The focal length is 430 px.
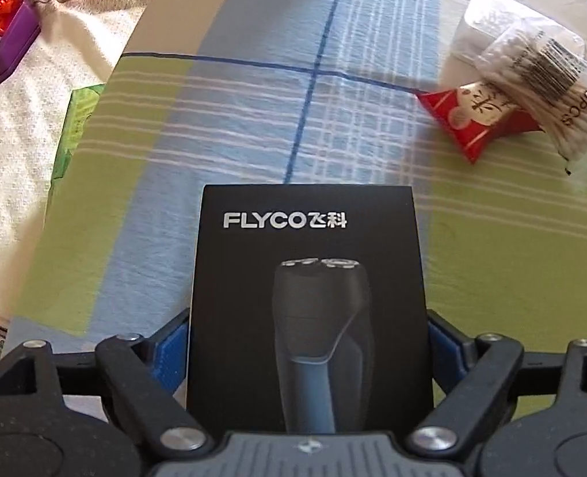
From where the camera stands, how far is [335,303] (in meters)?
0.12

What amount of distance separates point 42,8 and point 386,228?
0.91 metres

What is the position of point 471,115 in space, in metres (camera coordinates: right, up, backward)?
(0.091, 0.062, -0.201)

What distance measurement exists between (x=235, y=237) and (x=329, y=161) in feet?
0.33

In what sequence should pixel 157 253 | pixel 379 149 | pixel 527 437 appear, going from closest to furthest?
pixel 527 437, pixel 157 253, pixel 379 149

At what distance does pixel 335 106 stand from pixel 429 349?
0.15 m

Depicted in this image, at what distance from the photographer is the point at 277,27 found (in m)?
0.25

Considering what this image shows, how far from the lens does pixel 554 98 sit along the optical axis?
0.610 ft

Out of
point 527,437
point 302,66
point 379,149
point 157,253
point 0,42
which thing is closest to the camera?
point 527,437

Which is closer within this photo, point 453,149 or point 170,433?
point 170,433

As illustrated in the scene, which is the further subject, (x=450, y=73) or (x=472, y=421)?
(x=450, y=73)

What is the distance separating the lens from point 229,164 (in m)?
0.21

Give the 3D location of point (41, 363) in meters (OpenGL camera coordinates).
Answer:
(-0.057, -0.029, -0.083)

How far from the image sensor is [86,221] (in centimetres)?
20.3

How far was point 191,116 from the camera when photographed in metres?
0.23

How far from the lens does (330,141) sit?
0.721 feet

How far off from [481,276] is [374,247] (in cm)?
9.1

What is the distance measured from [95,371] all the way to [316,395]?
0.06m

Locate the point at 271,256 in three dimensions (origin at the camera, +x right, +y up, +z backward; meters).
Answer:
(-0.006, -0.005, -0.128)

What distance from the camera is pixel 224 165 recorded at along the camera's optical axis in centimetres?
21.5

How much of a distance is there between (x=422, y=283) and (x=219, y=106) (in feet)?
0.52

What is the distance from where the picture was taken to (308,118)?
226 millimetres

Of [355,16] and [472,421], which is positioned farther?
[355,16]
